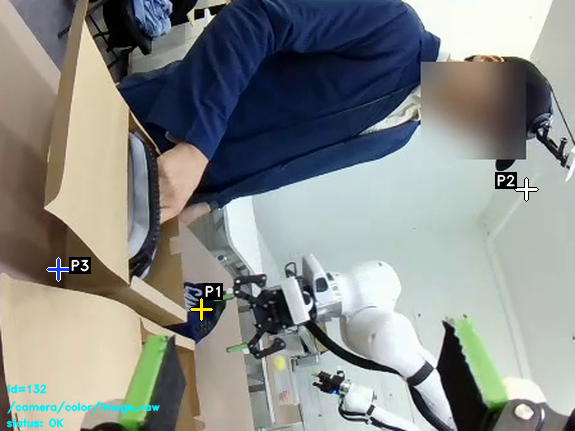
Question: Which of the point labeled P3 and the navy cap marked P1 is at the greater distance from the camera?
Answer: The navy cap marked P1

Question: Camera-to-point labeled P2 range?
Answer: ~3.46 metres

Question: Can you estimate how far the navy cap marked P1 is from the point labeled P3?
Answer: ~0.42 metres

